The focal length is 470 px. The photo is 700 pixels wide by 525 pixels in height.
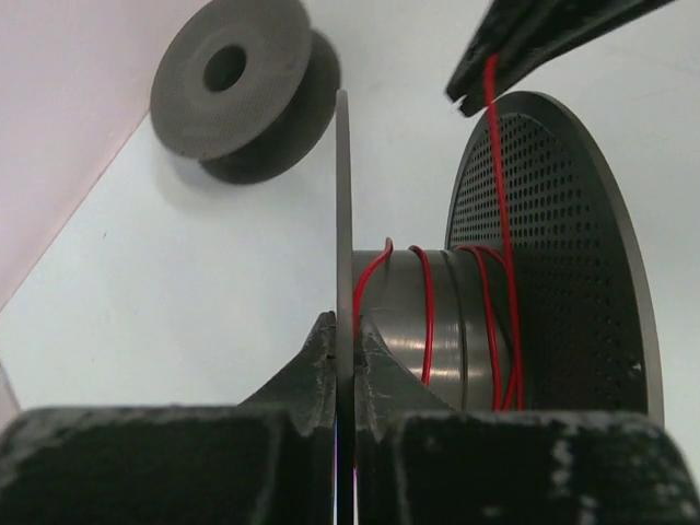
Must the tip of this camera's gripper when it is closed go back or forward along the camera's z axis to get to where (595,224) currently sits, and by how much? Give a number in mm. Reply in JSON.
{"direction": "back", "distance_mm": 29}

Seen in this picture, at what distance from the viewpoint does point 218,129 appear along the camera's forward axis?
44.7 centimetres

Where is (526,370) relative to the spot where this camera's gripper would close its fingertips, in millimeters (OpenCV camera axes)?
(58, 16, 3)

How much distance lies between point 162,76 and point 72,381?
0.358 m

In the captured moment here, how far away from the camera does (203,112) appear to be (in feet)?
1.520

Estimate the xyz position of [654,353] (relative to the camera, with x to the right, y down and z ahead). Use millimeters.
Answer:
(64, 19, 98)

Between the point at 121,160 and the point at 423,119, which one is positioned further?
the point at 121,160

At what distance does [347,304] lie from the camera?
0.364 ft

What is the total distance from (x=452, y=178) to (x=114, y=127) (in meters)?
0.459

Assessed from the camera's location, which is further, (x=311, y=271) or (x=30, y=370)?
(x=30, y=370)

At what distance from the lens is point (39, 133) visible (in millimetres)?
560

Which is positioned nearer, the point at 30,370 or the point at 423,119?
the point at 423,119

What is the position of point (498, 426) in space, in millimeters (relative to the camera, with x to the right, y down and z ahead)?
(11, 12, 33)

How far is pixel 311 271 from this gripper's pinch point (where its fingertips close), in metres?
0.292

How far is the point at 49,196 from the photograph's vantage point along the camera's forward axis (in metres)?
0.608

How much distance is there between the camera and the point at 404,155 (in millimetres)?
429

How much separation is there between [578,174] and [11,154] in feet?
2.082

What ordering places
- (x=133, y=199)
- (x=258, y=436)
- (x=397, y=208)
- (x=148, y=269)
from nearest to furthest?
(x=258, y=436), (x=397, y=208), (x=148, y=269), (x=133, y=199)

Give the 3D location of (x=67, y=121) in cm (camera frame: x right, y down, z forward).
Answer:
(-34.5, -17.2, 57.3)

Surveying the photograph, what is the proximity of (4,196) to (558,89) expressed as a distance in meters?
0.625

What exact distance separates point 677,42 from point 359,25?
0.290m

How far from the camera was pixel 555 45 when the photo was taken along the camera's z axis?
0.123 metres

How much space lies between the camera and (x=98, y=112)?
1.938 ft

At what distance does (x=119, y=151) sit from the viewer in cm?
61.6

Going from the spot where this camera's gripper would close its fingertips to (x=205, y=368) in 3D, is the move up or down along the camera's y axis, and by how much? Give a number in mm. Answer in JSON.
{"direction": "down", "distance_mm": 84}

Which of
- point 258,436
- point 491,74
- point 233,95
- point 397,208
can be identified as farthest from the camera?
point 233,95

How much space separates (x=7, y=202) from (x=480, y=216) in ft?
1.995
